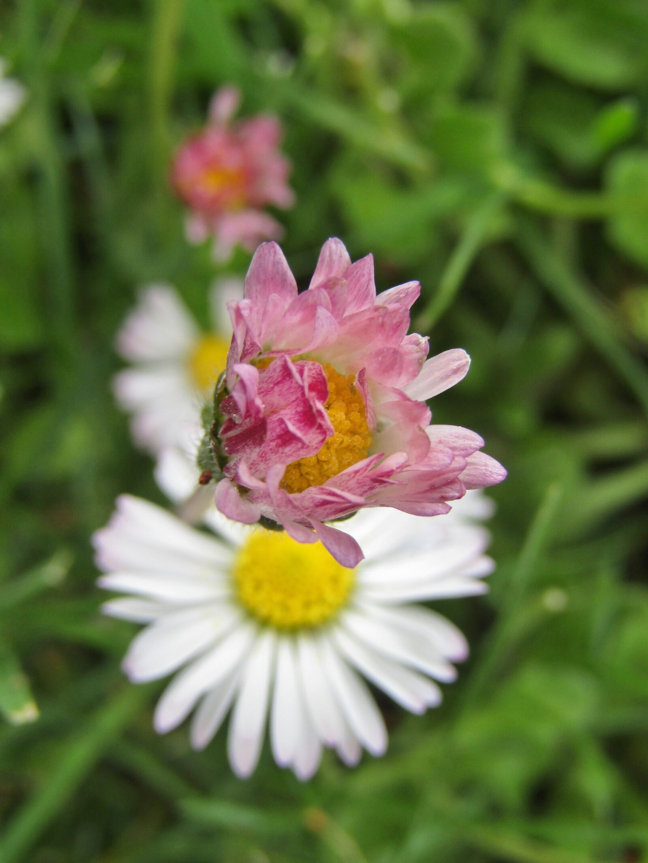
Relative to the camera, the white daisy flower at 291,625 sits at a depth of 0.081m.
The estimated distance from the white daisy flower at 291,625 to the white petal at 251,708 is 0.006m.
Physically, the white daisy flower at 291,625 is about 0.023m in length.
